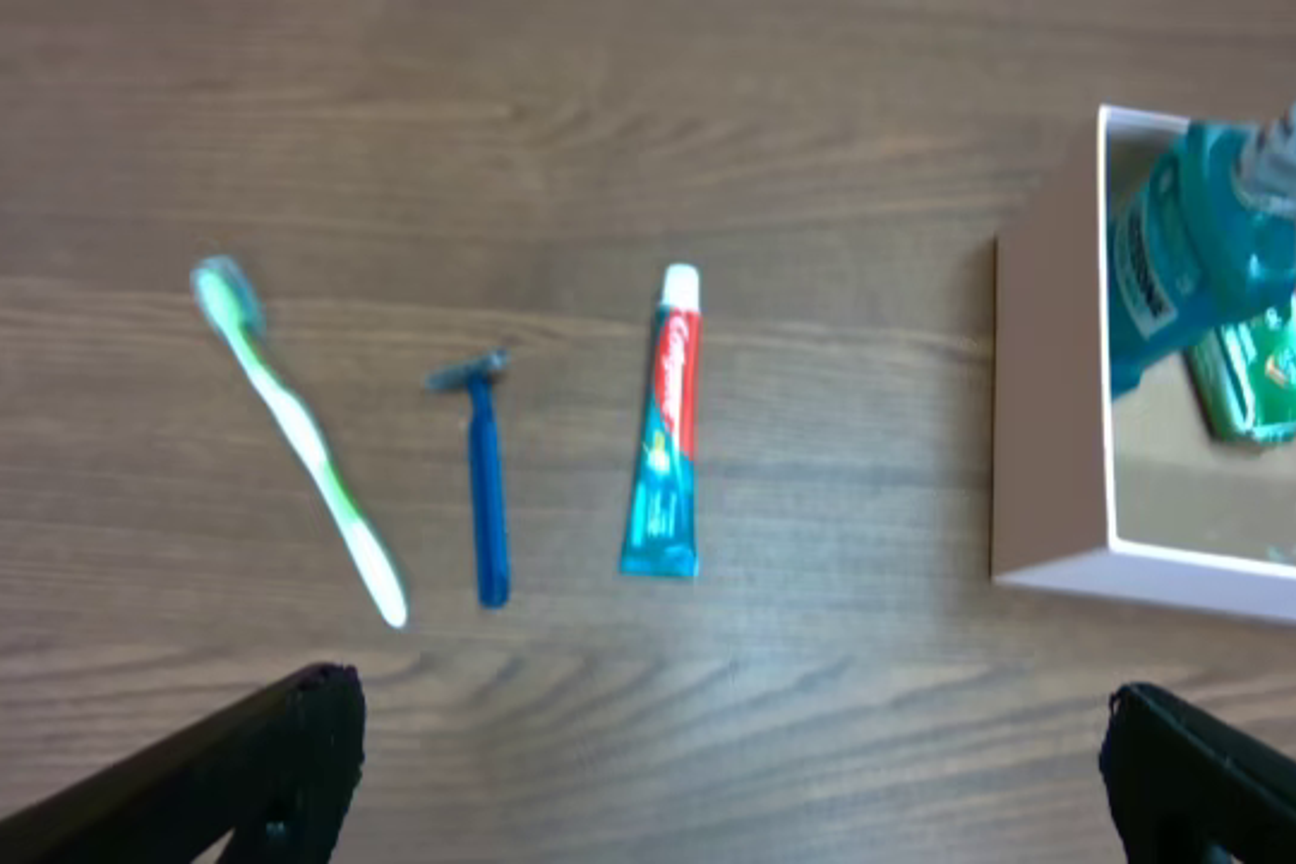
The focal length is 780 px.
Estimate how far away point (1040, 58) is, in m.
0.456
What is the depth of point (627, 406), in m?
0.370
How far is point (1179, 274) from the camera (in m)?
0.295
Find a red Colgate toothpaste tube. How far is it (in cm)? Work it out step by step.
Pixel: (661, 526)
Opposite edges: (658, 574), (661, 298)
Span in pixels = sqrt((661 - 658)^2 + (574 - 298)^2) = 276 px
Physical span ≈ 12.8 cm
Depth = focal length * physical span / span in pixels = 780 * 12.8 / 276 = 36.2 cm
